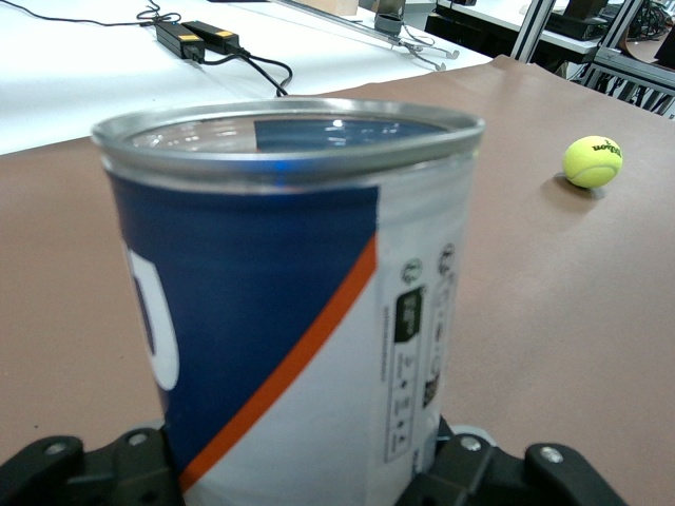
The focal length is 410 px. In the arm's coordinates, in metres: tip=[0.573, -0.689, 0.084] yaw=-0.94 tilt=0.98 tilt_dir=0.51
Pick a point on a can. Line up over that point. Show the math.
Can: at (291, 227)
Going straight down, the gripper lands at: (296, 493)
Offset right in the image ≈ -0.016 m
Offset up in the image ≈ -0.030 m, after correcting for the viewing angle (in raw pixels, the point is above the landing spot)
Image right, in the arm's axes = (cos(yaw), sin(yaw)) = (cos(-0.94), sin(-0.94)) = (0.590, -0.808)
Image up, in the arm's axes = (-sin(yaw), cos(yaw)) = (0.808, 0.590)
Move = offset right × image right + offset up × image up = -0.016 × (0.590, -0.808) + (-0.030) × (0.808, 0.590) = (-0.034, -0.005) m
Goal = tip + move = (0.573, -0.689) + (-0.034, -0.005) = (0.539, -0.694) m
Length of the move = √((-0.034)² + (-0.005)²) = 0.034 m
Lined up already (within 0.02 m)? 0.034 ≥ 0.02, so no
